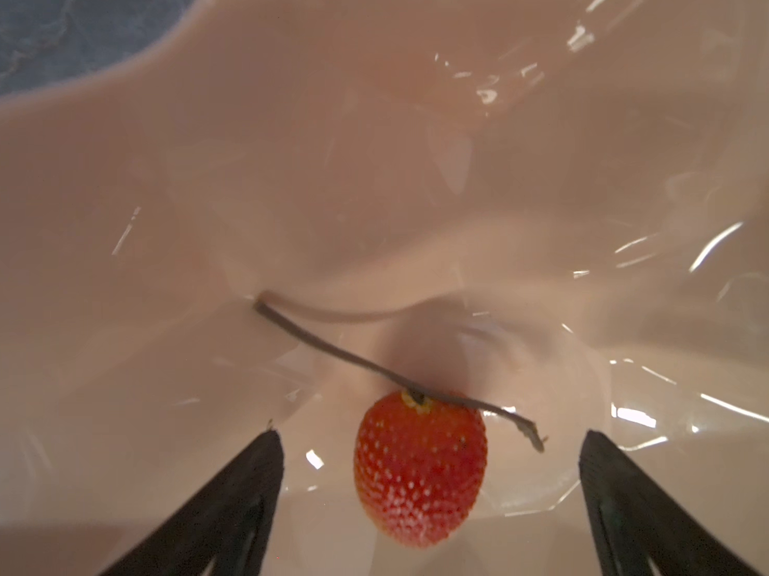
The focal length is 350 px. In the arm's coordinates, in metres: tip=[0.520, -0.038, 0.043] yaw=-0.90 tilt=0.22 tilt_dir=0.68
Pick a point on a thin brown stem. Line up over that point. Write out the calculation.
Thin brown stem: pixel (337, 351)
Where the gripper would land: (425, 403)
Error right in the picture ≈ -0.029 m
Error up in the picture ≈ 0.015 m
Picture right, in the arm's axes = (cos(yaw), sin(yaw)) = (cos(-0.90), sin(-0.90)) = (0.622, -0.783)
Picture up, in the arm's axes = (-sin(yaw), cos(yaw)) = (0.783, 0.622)
Move = error right × picture right + error up × picture up = -0.029 × (0.622, -0.783) + 0.015 × (0.783, 0.622) = (-0.006, 0.032) m
Goal = tip + move = (0.520, -0.038) + (-0.006, 0.032) = (0.514, -0.006) m
Distance to move = √((-0.006)² + 0.032²) = 0.033 m
Already lined up (within 0.02 m)? 0.033 ≥ 0.02, so no
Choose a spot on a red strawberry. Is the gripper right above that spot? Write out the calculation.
Red strawberry: pixel (420, 471)
Where the gripper would land: (425, 403)
Error right in the picture ≈ -0.001 m
Error up in the picture ≈ -0.018 m
Picture right, in the arm's axes = (cos(yaw), sin(yaw)) = (cos(-0.90), sin(-0.90)) = (0.622, -0.783)
Picture up, in the arm's axes = (-sin(yaw), cos(yaw)) = (0.783, 0.622)
Move = error right × picture right + error up × picture up = -0.001 × (0.622, -0.783) + (-0.018) × (0.783, 0.622) = (-0.015, -0.010) m
Goal = tip + move = (0.520, -0.038) + (-0.015, -0.010) = (0.505, -0.048) m
Distance to move = √((-0.015)² + (-0.010)²) = 0.018 m
Lined up (within 0.02 m)? 0.018 < 0.02, so yes
